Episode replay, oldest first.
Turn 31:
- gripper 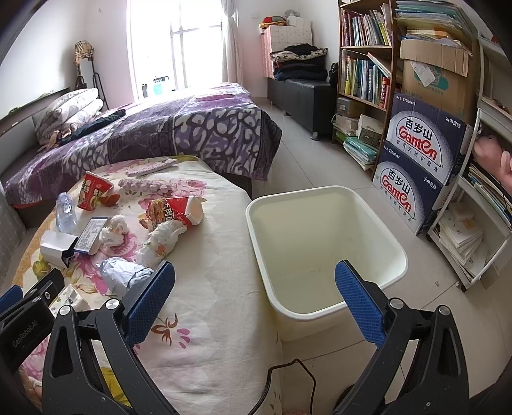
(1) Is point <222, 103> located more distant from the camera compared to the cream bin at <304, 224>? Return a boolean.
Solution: true
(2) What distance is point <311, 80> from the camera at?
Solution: 141.6 centimeters
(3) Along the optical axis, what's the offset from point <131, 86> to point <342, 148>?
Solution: -69.0 centimeters
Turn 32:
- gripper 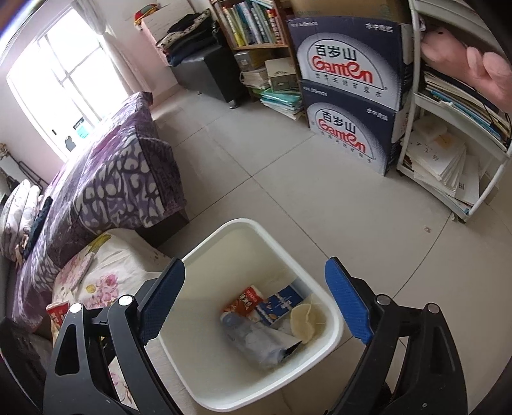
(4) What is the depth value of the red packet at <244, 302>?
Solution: 42.7 centimeters
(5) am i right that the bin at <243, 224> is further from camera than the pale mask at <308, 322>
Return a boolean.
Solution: false
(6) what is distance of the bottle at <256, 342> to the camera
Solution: 33.0 centimeters
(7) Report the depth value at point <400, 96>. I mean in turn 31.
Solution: 53.4 centimeters
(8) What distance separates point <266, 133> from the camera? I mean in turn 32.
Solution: 85.0 centimeters
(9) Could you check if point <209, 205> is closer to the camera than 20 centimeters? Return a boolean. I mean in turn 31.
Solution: false
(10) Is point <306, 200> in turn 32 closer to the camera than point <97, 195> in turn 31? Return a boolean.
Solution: false
